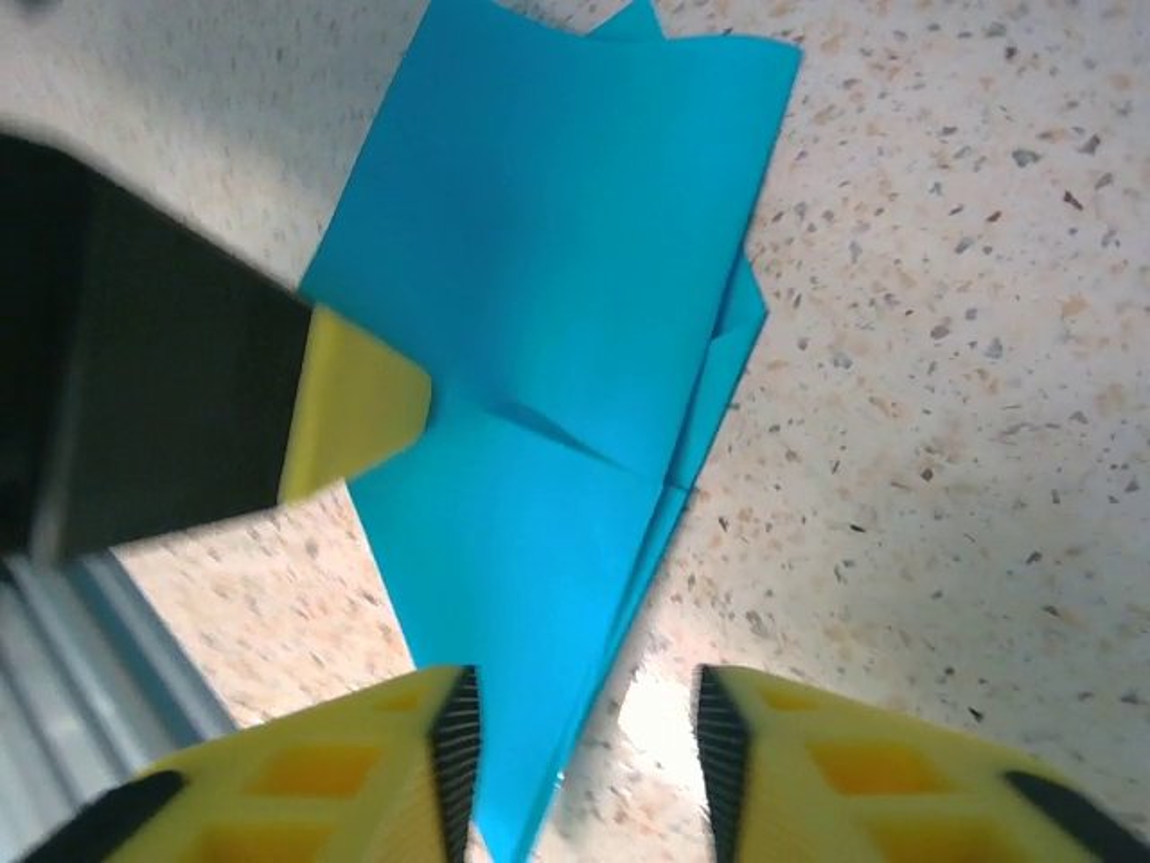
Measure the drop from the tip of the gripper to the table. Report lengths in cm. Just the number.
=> 6.2
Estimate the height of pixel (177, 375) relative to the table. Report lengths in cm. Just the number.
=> 8.6
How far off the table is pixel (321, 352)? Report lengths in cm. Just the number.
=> 6.9
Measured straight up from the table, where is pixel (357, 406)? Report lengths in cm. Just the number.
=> 5.7
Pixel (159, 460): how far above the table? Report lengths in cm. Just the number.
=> 8.5
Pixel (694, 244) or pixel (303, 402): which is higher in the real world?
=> pixel (303, 402)
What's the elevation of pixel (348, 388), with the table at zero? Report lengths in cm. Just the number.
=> 6.1
